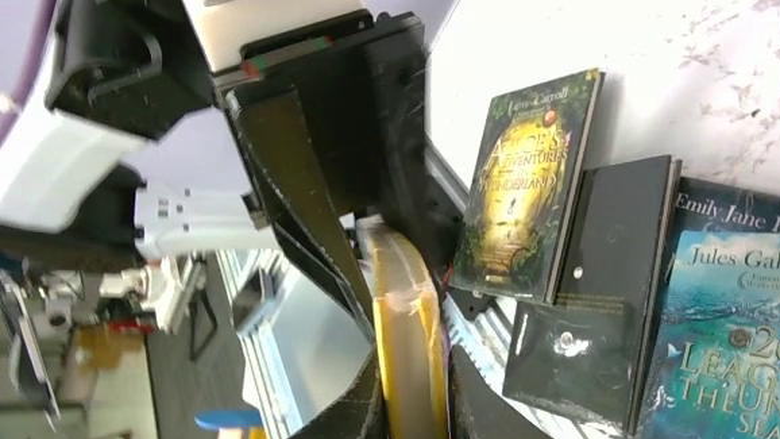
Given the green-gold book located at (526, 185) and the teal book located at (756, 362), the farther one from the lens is the green-gold book.
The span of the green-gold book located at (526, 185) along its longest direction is 8 in.
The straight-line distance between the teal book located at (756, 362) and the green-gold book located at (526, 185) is 10 in.
